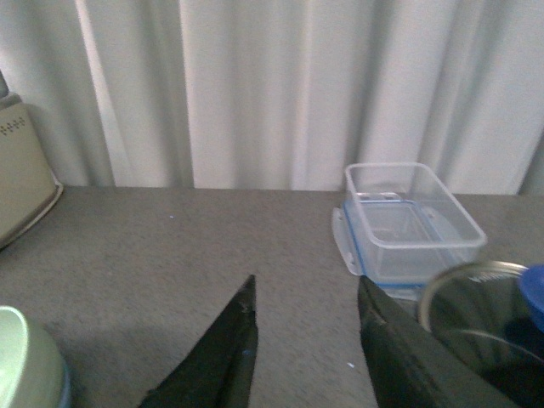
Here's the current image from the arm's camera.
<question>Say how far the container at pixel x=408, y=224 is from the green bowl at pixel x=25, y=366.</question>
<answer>49.2 centimeters.</answer>
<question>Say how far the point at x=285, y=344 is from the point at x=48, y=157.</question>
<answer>53.6 centimeters.</answer>
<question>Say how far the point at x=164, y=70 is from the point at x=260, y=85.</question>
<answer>15.6 centimeters.</answer>
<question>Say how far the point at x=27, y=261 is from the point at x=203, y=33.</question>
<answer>40.4 centimeters.</answer>
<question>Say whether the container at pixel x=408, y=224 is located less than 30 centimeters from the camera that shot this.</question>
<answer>No.</answer>
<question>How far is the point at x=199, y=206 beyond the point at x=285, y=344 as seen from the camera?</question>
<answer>24.2 centimeters.</answer>
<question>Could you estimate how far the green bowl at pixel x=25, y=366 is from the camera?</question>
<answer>21.0 centimeters.</answer>
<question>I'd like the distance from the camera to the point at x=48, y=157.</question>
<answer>59.9 centimeters.</answer>
